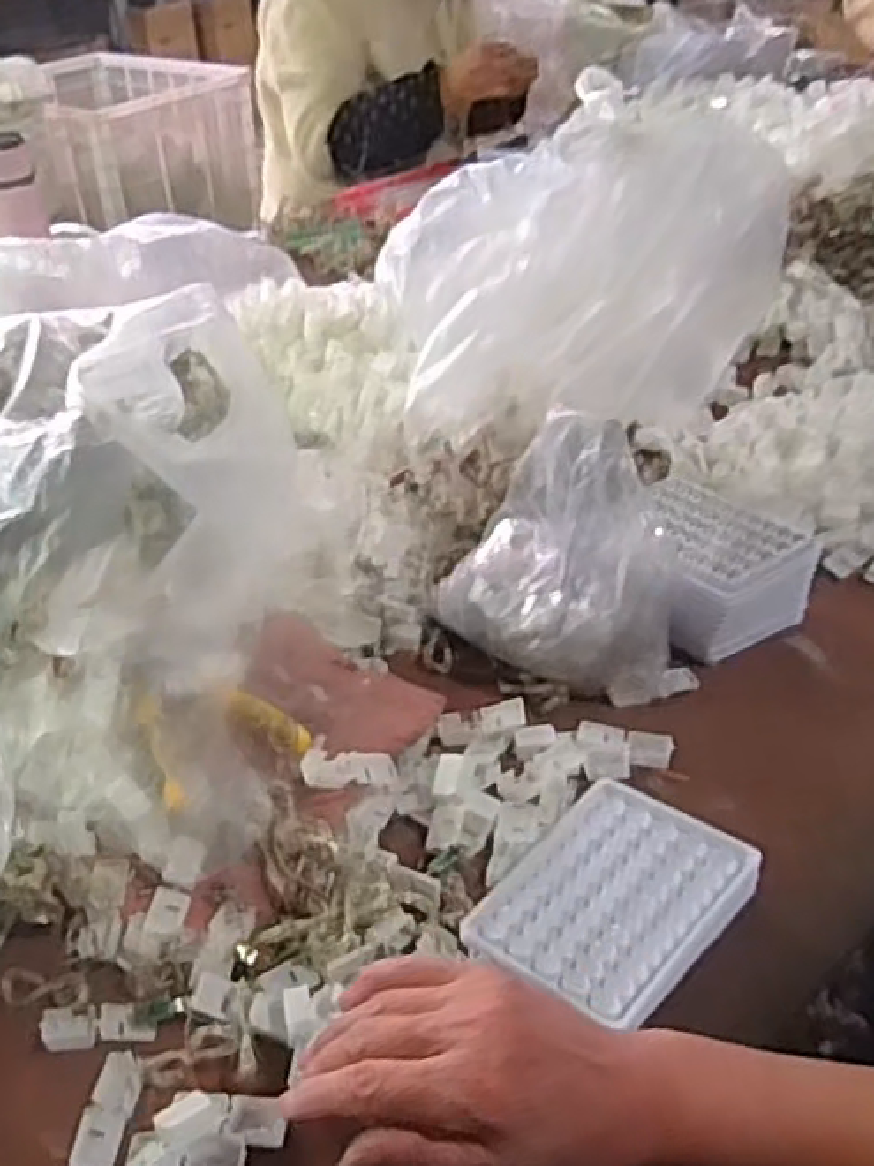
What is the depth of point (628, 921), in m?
0.529
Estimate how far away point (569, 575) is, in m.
0.612
